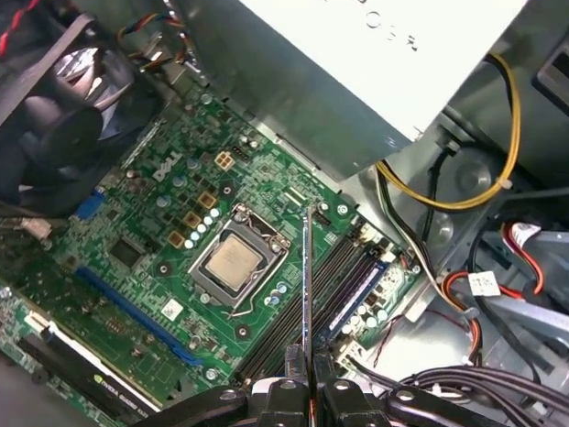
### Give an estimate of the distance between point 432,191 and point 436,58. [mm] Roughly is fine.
168 mm

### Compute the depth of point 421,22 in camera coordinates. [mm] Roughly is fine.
136 mm

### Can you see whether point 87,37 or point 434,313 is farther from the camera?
Point 434,313

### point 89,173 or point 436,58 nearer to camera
Point 436,58

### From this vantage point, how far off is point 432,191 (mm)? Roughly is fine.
287 mm

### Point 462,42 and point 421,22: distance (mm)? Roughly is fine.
17 mm

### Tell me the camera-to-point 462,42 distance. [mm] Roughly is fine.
136 mm

